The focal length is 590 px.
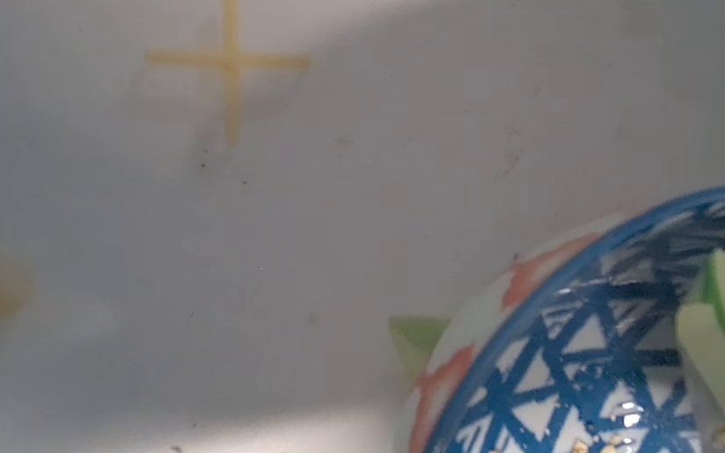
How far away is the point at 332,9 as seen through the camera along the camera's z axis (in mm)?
130

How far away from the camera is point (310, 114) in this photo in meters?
0.13

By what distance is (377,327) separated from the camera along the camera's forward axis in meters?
0.14

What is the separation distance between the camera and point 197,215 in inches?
5.09

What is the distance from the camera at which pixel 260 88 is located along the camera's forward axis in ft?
0.42

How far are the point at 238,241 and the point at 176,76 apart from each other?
0.04 m

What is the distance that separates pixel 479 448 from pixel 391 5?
99mm

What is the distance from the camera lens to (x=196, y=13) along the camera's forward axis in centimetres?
12.3

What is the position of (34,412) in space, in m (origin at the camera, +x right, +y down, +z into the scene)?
(-0.067, 0.035, 0.127)

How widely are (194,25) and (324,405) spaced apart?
8.5 centimetres

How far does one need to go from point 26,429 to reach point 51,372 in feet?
0.04

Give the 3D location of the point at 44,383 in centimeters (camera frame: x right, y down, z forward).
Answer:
(-6.5, 3.0, 12.7)

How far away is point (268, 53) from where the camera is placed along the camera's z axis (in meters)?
0.13

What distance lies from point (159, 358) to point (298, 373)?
31mm

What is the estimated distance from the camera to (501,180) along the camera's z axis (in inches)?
5.73

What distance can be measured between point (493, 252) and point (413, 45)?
0.05 meters

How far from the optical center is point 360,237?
0.456 feet

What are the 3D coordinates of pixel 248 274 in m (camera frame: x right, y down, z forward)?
(-0.025, 0.010, 0.134)
